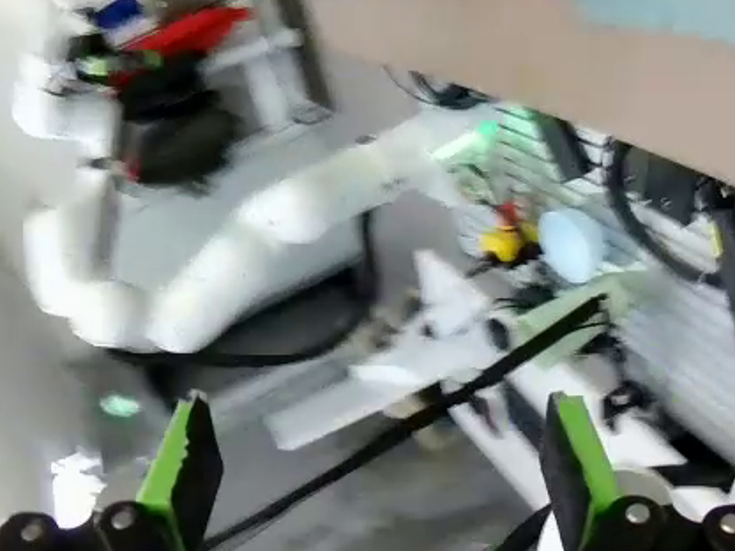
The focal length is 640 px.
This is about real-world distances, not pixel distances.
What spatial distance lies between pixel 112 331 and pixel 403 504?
2.67 meters

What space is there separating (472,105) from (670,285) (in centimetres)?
42.6

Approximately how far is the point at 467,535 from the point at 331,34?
264.7 centimetres

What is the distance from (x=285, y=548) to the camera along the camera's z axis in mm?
3196

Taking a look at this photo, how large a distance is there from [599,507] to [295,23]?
4326 mm

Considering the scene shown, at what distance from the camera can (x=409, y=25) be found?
0.80m

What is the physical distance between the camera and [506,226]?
1040 millimetres

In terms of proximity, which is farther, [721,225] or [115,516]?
[721,225]

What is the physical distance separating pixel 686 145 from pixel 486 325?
783 millimetres

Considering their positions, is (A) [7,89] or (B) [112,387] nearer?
(A) [7,89]

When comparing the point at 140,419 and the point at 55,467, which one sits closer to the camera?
the point at 55,467

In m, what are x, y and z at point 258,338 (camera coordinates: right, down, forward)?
(-0.902, 0.525, 5.264)

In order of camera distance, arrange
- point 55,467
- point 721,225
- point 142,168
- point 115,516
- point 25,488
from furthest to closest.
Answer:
point 142,168 → point 55,467 → point 25,488 → point 721,225 → point 115,516

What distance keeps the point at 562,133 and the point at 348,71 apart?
295.7 cm

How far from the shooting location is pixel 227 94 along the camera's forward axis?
166.53 inches

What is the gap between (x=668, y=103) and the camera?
455mm

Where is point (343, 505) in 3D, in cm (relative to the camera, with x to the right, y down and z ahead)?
(-13.0, 125.6, 333.9)

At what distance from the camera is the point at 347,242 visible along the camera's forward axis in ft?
15.86

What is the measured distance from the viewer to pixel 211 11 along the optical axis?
381.8 centimetres

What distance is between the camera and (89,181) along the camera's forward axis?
42.55 inches

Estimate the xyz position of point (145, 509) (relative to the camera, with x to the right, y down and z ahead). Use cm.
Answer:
(-3.8, 4.1, 10.2)

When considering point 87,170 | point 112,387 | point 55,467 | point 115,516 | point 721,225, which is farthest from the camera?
point 112,387

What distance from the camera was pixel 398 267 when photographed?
4.48 metres
